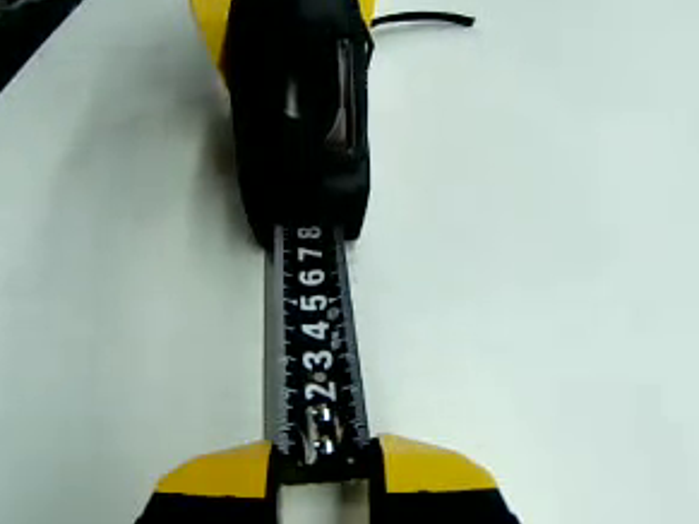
The tape measure width?
0.9in
Guess how far the tape measure is from the lens.
4.6in
